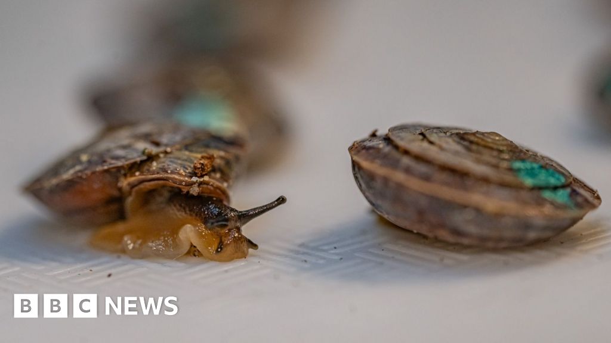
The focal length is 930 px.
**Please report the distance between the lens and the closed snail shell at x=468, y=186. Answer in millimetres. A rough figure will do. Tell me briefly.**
Looks like 42 mm.

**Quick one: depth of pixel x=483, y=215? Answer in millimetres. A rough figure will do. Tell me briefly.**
Depth: 42 mm.

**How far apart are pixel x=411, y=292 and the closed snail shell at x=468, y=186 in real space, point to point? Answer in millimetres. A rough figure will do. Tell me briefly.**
Somewhere around 6 mm.

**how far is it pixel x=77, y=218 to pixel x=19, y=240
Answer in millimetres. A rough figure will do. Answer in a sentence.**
It's about 3 mm.

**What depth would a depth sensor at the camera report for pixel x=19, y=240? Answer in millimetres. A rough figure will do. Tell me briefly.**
About 51 mm.

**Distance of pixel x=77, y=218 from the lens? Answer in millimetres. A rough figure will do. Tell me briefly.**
Roughly 51 mm from the viewpoint.

